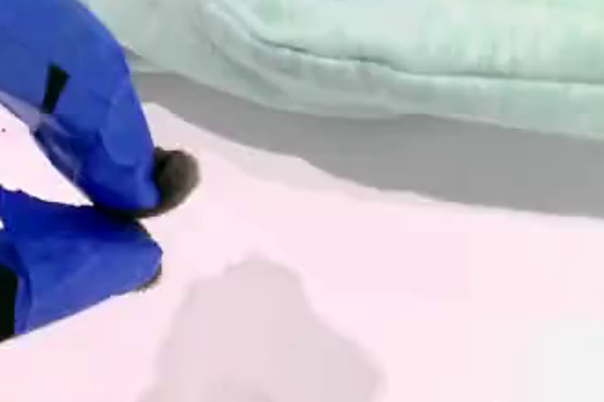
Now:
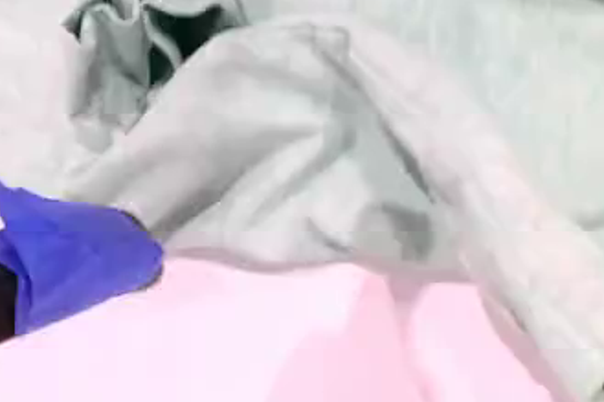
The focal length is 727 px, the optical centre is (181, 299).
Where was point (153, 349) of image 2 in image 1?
[133, 317]
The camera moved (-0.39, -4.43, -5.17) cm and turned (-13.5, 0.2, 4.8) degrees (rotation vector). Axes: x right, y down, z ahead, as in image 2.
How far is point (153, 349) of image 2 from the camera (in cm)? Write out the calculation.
Same point in image 1: (133, 317)
Lens distortion: small
Without the rotation = (133, 317) rotated by (13.5, -0.2, -4.8) degrees = (124, 148)
Disparity in y = 148 - 349 = -201 px
Pixels from centre = 148 - 299 = -151 px
Depth = (focal length × move down - pixels from centre × move ahead) / disparity = (727 × (-4.43) - (-151) × (-5.17)) / (-201) = (-3220.61 - 780.67) / (-201) = -4001.28 / (-201) = 19.9 cm
